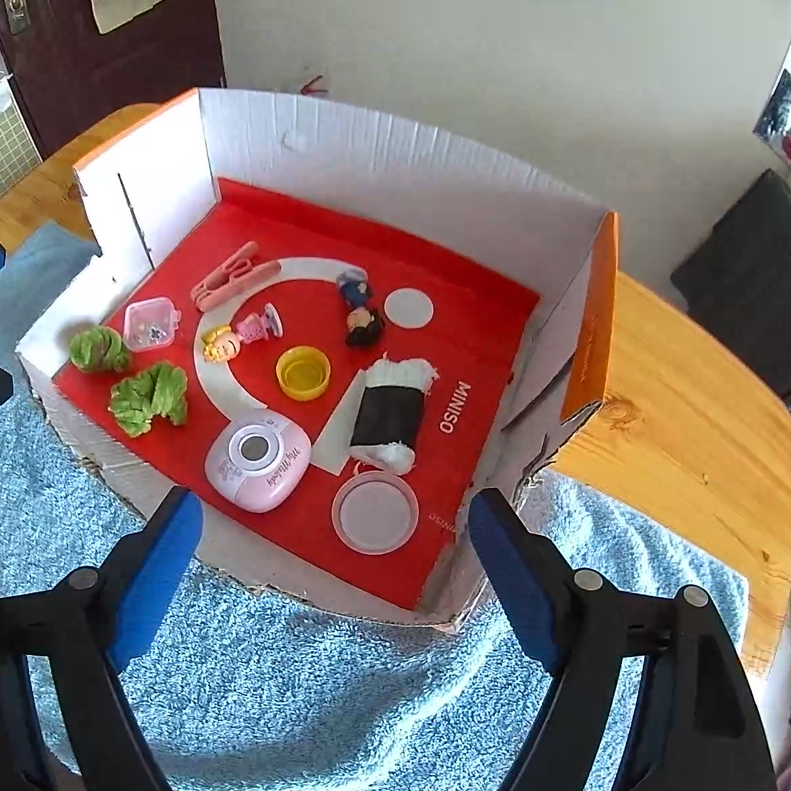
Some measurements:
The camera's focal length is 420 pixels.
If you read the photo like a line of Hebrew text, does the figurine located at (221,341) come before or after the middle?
After.
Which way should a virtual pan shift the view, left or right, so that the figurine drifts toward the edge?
Right.
